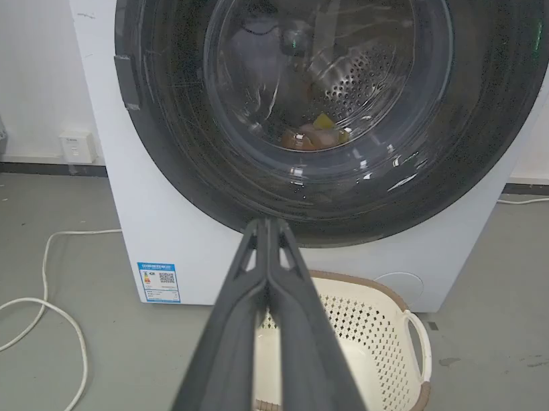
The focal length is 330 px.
Prompt: Guess how far the spot at (x=316, y=15) is from the lens.
Response: 408mm.

Prompt: Guess how far the spot at (x=398, y=138) is from the lens.
Response: 472mm.

Prompt: Guess how far the spot at (x=94, y=179) is from the lens.
Response: 1109mm.

Prompt: Guess how far the spot at (x=97, y=347) is from the lens.
Response: 606mm.

Prompt: Guess how far the spot at (x=157, y=35) is from the lens.
Response: 366mm.

Prompt: Guess how far the spot at (x=547, y=383) is from the lens.
Response: 585mm.

